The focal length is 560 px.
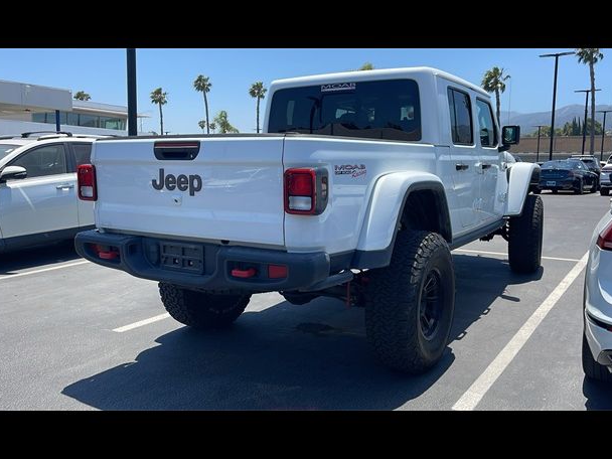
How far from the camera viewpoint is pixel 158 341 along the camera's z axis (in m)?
4.75

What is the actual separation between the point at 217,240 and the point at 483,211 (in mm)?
3308

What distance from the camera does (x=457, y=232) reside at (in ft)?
16.3

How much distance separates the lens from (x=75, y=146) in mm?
8683

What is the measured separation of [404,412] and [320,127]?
9.31 ft

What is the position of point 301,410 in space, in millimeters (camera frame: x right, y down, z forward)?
(-28, 1123, 3451)

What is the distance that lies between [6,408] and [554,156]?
61594 millimetres

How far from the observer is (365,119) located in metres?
4.98

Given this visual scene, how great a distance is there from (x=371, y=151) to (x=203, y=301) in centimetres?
214

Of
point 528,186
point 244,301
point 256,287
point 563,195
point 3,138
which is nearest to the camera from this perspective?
point 256,287

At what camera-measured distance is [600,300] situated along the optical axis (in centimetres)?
300

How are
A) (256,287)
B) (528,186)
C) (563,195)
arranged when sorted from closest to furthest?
(256,287) → (528,186) → (563,195)

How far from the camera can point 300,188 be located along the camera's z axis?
3.05m

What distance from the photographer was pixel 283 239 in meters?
3.14

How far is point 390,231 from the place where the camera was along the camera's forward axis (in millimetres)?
3553

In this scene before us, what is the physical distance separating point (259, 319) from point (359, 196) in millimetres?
2360

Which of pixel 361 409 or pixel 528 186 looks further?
pixel 528 186

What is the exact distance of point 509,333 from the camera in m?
4.80

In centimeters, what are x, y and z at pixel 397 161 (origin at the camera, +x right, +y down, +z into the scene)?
(63, -47, 383)

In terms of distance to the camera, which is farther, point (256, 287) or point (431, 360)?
point (431, 360)

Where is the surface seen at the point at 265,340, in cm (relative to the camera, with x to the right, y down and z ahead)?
(-35, 95, 475)

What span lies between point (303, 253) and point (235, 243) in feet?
1.61

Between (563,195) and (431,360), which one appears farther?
(563,195)
